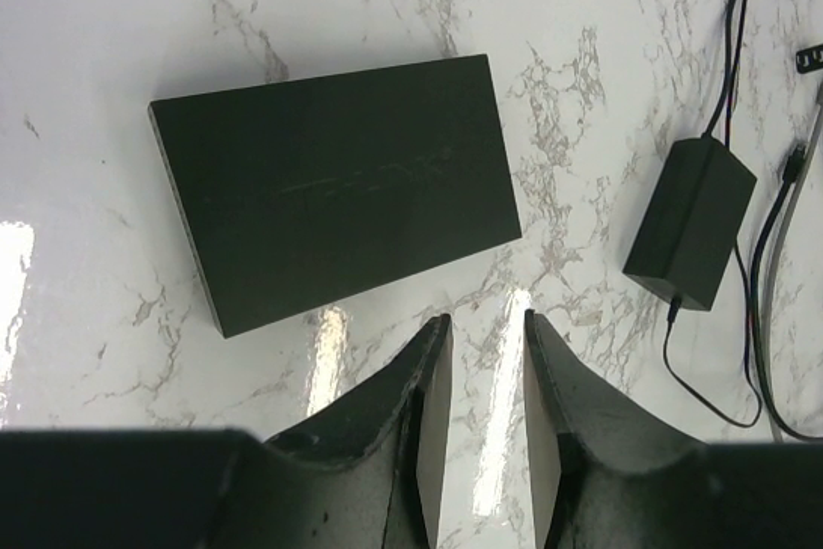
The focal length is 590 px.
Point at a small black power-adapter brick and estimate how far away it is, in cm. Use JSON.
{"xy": [682, 249], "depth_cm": 38.1}
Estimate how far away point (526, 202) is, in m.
0.357
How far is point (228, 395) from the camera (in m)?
0.273
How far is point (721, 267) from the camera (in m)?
0.405
